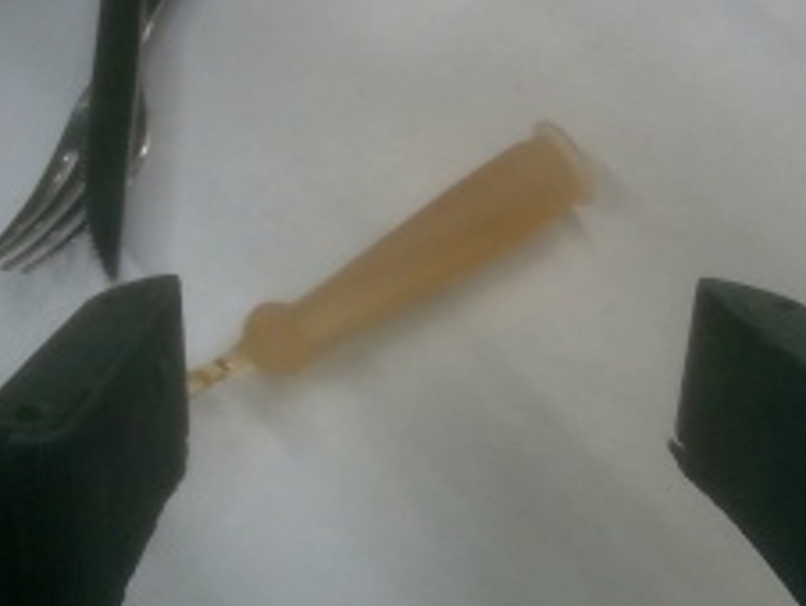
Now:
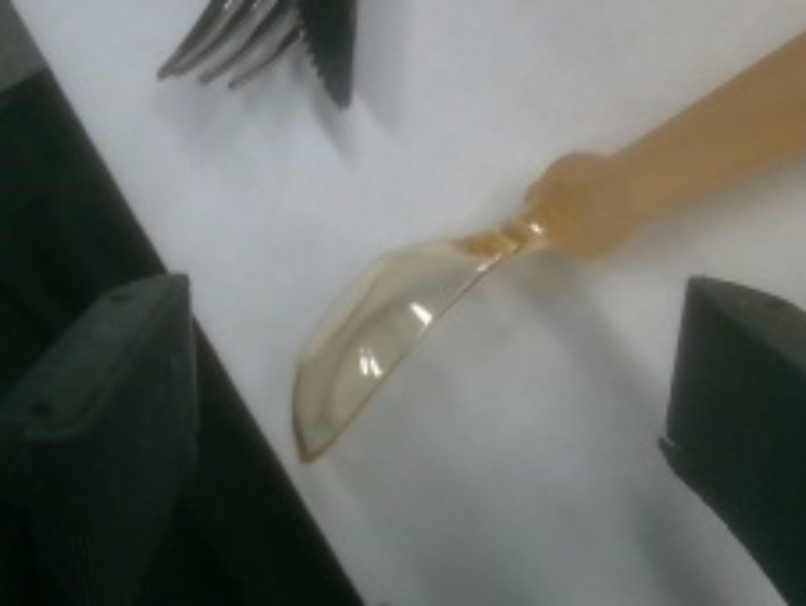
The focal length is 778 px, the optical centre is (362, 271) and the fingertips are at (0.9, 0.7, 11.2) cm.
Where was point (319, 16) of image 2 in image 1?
[99, 214]
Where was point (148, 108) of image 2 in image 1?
out of view
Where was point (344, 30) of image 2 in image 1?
[114, 224]
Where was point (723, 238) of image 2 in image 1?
[394, 353]
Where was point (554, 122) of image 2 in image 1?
[274, 276]
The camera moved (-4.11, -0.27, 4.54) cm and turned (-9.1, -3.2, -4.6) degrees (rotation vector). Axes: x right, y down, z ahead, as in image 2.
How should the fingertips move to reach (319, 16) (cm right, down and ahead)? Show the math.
Same point in image 1: (99, 214)
Lens distortion: small
Corrected for the turn = (99, 214) rotated by (9.1, 3.2, 4.6) degrees = (151, 70)
Parallax in x = 151 − 319 = -168 px
Pixels from centre = 151 − 362 = -211 px
Depth = (focal length × move right − pixels from centre × move ahead) ÷ parallax = (778 × (-4.11) − (-211) × 4.54) ÷ (-168) = (-3197.58 − (-957.94)) ÷ (-168) = -2239.64 ÷ (-168) = 13.3 cm
Right of the camera = (x − centre x) × depth ÷ focal length = (319 − 362) × 13.3 ÷ 778 = -0.7 cm
Down from the camera = (y − centre y) × depth ÷ focal length = (16 − 271) × 13.3 ÷ 778 = -4.4 cm
From the fingertips = (right, down, depth) − fingertips = (-0.7, -4.4, 13.3) − (0.9, 0.7, 11.2) = (-1.6, -5.1, 2.1) cm
Between the fingers? no
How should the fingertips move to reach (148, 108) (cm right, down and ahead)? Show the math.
Same point in image 1: out of view, so can't triangulate
Depth by eye ≈ 14.5 cm
Right of the camera = (x − centre x) × depth ÷ focal length = (148 − 362) × 14.5 ÷ 778 = -4.0 cm
Down from the camera = (y − centre y) × depth ÷ focal length = (108 − 271) × 14.5 ÷ 778 = -3.0 cm
From the fingertips = (right, down, depth) − fingertips = (-4.0, -3.0, 14.5) − (0.9, 0.7, 11.2) = (-4.9, -3.7, 3.3) cm
Between the fingers? no
